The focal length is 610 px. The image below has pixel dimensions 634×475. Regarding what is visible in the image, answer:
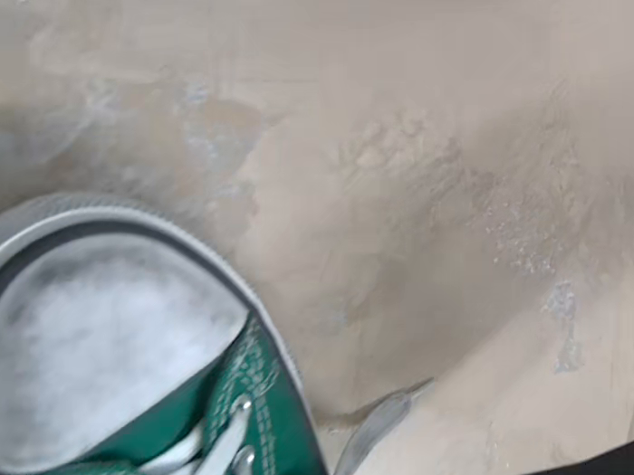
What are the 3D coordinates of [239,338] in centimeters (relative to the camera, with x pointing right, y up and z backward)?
(-2.2, -3.0, -20.5)

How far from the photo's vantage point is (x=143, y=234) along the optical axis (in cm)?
19.0

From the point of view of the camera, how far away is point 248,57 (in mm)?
241

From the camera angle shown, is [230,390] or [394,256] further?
[394,256]

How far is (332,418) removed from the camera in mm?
266

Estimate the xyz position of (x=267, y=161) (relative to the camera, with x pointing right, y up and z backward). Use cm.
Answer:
(-1.6, 2.7, -24.6)

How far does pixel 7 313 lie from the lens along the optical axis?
0.566 ft

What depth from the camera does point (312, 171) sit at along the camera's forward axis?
0.837 feet

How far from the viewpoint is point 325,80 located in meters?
0.26

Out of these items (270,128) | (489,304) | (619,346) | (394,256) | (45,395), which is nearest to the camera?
(45,395)

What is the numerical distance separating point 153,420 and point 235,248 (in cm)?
7.0

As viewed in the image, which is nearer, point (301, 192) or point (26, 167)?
point (26, 167)

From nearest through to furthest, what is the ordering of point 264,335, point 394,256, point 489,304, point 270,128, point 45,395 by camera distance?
point 45,395
point 264,335
point 270,128
point 394,256
point 489,304

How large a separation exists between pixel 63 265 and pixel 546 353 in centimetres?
25.6

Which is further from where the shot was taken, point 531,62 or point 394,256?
point 531,62

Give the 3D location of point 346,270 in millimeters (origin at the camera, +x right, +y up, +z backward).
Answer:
(14, -13, -265)

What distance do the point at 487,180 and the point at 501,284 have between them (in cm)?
5.3

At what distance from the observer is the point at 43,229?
0.586ft

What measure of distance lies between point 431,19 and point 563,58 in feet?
0.33

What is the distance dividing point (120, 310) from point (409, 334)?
0.14 metres

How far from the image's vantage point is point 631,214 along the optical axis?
1.222 ft

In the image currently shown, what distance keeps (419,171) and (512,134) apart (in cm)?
6.6

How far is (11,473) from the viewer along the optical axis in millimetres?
178
